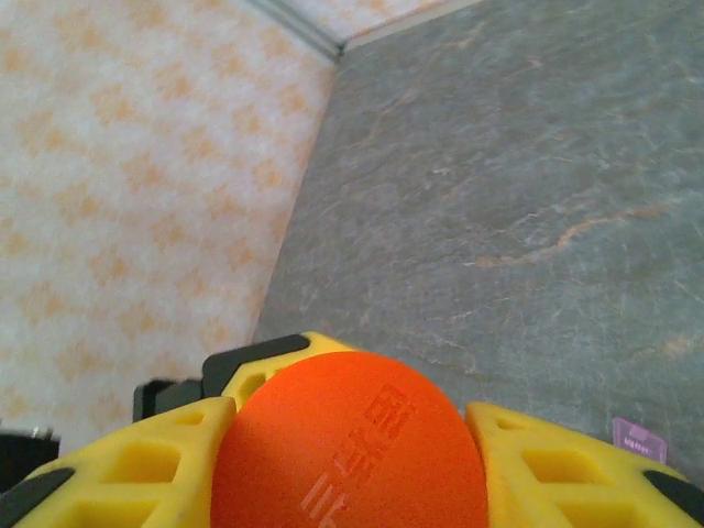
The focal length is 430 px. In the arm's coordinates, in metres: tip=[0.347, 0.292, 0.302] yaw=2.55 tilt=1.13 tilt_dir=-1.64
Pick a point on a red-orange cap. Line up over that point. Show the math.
Red-orange cap: at (347, 451)
Going straight down, the gripper lands at: (358, 422)
Gap right in the picture ~ 0.012 m, after correcting for the viewing angle (in raw pixels, the point is left of the landing spot)
Gap up in the picture ~ -0.007 m
Picture right, in the arm's axes = (cos(yaw), sin(yaw)) = (cos(2.55), sin(2.55)) = (-0.830, 0.558)
Picture up, in the arm's axes = (-sin(yaw), cos(yaw)) = (-0.558, -0.830)
Move = gap right * picture right + gap up * picture up = 0.012 * (-0.830, 0.558) + (-0.007) * (-0.558, -0.830) = (-0.006, 0.013) m
Goal = tip + move = (0.347, 0.292) + (-0.006, 0.013) = (0.341, 0.305) m
Distance to move = sqrt((-0.006)**2 + 0.013**2) = 0.014 m
Lined up before the move (within 0.02 m)? 0.014 < 0.02, so yes
